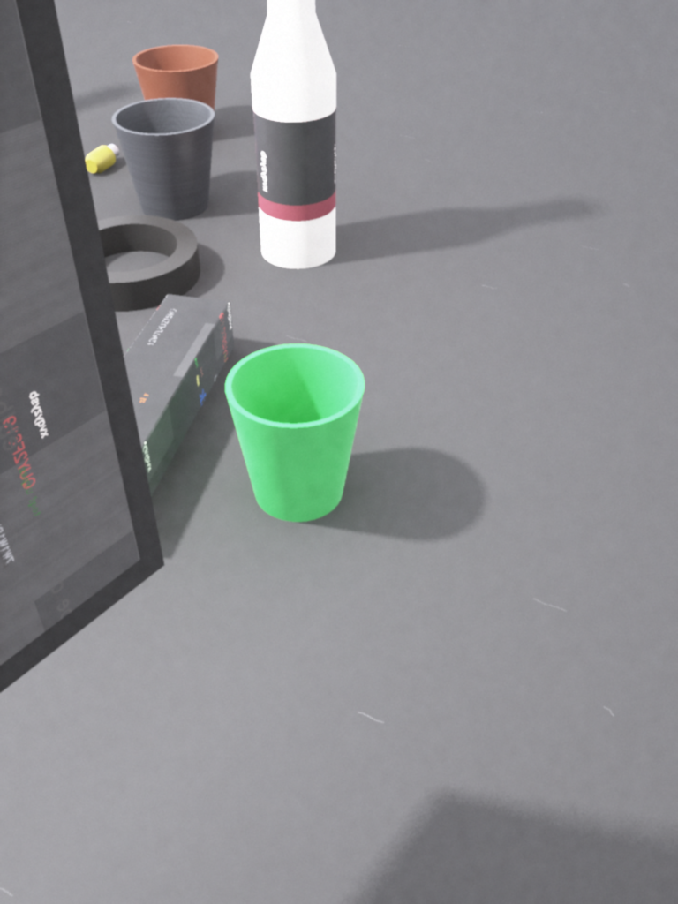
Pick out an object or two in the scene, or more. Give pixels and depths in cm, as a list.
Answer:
- plug (101, 158): 79.8 cm

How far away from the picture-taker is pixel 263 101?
0.600 meters

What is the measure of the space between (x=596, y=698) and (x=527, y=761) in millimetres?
47

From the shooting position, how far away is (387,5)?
1254 millimetres

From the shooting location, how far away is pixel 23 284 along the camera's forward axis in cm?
19.7

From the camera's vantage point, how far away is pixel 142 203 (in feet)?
2.418

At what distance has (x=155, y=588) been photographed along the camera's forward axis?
0.434m

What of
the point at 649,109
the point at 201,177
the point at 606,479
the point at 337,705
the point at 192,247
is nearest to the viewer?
the point at 337,705

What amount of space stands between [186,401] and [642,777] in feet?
1.038

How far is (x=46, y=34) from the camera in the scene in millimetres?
176

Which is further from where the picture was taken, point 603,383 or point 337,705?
point 603,383

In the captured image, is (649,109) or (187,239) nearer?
(187,239)

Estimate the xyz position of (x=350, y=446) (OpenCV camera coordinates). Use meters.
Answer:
(0.006, -0.003, 0.453)

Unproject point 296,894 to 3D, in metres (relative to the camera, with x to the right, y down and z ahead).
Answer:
(-0.016, 0.167, 0.323)

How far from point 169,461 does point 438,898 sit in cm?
27.9

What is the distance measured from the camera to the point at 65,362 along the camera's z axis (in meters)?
0.217

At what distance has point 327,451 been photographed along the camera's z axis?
432mm

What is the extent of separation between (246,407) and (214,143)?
502 millimetres
